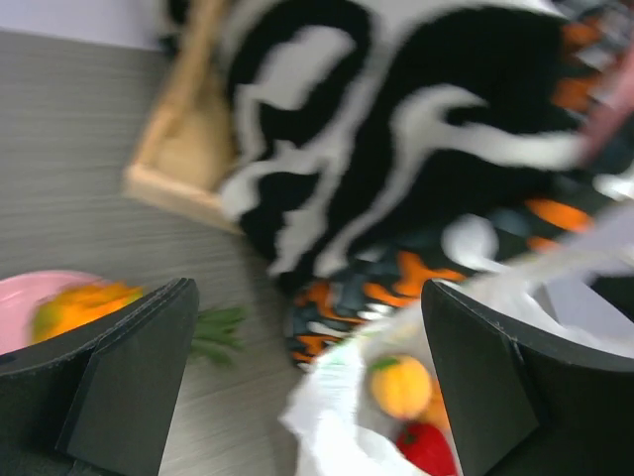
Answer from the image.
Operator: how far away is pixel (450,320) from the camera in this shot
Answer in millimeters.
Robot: 120
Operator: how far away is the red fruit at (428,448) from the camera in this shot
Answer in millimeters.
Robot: 486
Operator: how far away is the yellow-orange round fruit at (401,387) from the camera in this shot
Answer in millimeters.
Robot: 495
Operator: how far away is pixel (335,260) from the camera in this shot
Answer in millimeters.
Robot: 349
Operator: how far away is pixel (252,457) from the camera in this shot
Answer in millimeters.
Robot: 445
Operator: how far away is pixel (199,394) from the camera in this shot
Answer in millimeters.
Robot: 440
